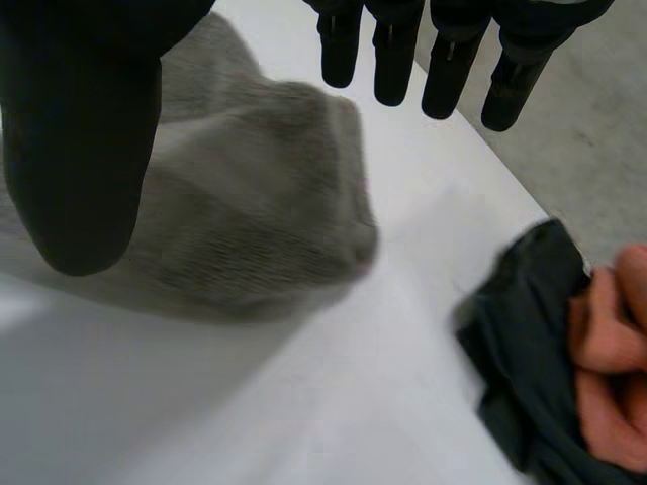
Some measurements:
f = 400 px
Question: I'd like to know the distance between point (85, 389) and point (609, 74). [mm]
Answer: roughly 688 millimeters

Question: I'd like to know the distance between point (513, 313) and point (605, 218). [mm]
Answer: roughly 478 millimeters

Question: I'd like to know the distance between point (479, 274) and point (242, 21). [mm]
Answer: roughly 335 millimeters

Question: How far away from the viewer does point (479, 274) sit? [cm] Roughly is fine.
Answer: roughly 39 centimeters

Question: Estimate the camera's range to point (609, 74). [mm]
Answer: roughly 543 millimeters

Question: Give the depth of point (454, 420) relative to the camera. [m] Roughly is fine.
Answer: roughly 0.26 meters

